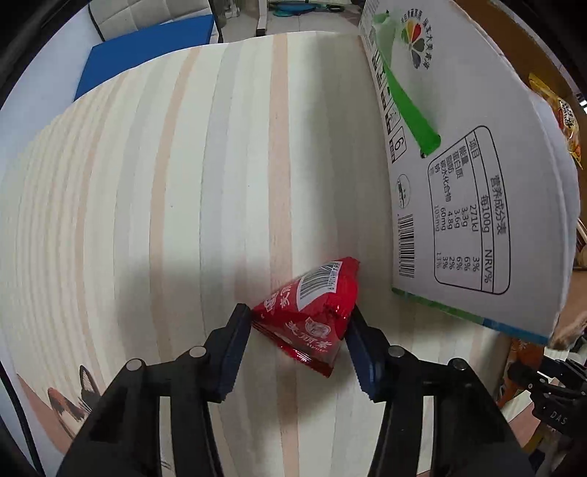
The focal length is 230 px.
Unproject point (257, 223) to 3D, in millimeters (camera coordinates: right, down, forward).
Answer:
(-21, -15, 131)

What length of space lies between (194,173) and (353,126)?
11.2cm

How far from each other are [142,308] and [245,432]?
118mm

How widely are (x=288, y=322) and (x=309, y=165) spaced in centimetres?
9.3

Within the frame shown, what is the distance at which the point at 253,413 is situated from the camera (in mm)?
124

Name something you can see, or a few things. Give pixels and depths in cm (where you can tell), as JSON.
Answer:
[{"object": "milk carton box", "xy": [458, 165]}, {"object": "yellow snack bag", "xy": [565, 117]}, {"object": "blue mat", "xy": [146, 55]}, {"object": "pale striped cloth", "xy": [165, 219], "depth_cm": 13.0}, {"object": "red snack packet", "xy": [312, 312], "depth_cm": 9.6}]

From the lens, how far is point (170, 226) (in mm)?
129

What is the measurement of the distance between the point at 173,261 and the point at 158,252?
0.52 inches

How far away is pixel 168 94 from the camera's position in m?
0.13

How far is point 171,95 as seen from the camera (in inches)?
5.28

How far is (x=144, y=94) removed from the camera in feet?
0.44

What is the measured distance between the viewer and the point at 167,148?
0.13 metres

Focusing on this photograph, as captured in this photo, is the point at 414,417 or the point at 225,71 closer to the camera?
the point at 414,417

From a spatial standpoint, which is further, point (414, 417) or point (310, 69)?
point (310, 69)

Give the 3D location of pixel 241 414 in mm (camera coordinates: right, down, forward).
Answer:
(-37, 117, 124)

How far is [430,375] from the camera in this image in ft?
0.20

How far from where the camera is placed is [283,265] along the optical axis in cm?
13.0
